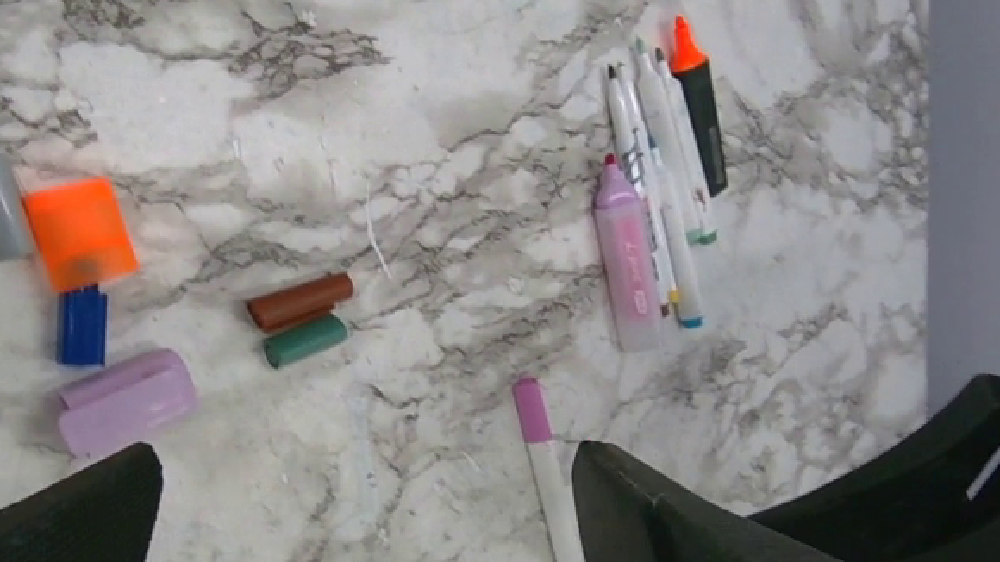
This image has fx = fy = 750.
the blue cap seen at (81,302) z-depth: 23 centimeters
direct distance the blue cap seen at (81,302)–the lilac cap seen at (525,390): 20 centimeters
more remote of the lilac cap seen at (525,390) and the orange cap seen at (73,212): The lilac cap
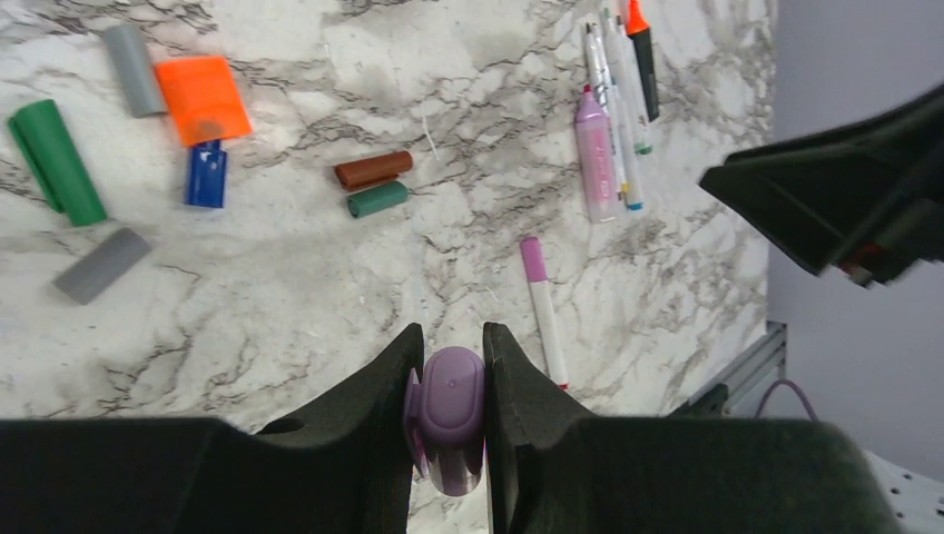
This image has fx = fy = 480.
the blue cap seen at (207,158) z-depth: 19 centimeters
direct distance the green cap seen at (37,127)–the blue cap seen at (207,158): 5 centimeters
more remote of the green cap seen at (37,127) and the orange cap seen at (195,78): The orange cap
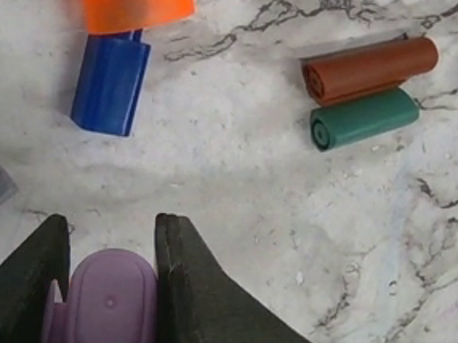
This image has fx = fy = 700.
the blue cap seen at (117,53) z-depth: 16 centimeters
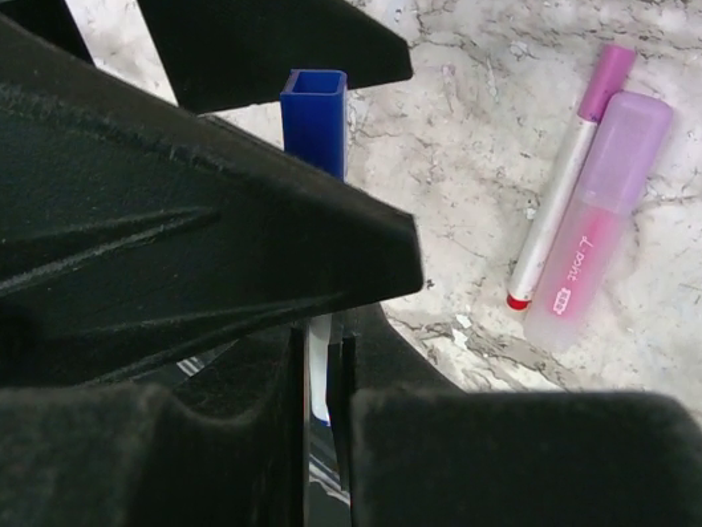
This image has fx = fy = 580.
the stubby lilac plastic cap seen at (636,121) z-depth: 22 centimeters
